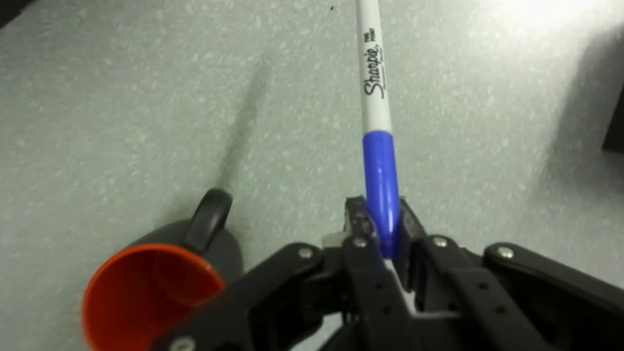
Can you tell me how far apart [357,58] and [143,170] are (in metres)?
0.184

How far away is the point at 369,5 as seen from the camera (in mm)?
185

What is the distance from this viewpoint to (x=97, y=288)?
22.3 cm

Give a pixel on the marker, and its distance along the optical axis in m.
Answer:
(377,117), 0.163 m

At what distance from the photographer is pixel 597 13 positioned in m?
0.278

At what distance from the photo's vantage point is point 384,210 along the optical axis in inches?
5.91

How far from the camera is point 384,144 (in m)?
0.158

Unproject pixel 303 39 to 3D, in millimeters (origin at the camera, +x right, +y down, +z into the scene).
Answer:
(-6, -99, 283)

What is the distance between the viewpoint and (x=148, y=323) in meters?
0.270

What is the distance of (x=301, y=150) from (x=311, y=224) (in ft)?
0.195

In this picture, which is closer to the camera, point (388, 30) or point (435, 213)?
point (388, 30)

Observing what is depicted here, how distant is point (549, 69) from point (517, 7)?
0.164 feet

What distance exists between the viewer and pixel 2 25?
279 millimetres

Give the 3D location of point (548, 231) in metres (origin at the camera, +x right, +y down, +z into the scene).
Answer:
(0.182, 0.043, 0.305)

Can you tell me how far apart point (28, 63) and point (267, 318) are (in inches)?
11.67

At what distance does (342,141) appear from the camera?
295 millimetres

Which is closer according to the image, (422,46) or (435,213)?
(422,46)
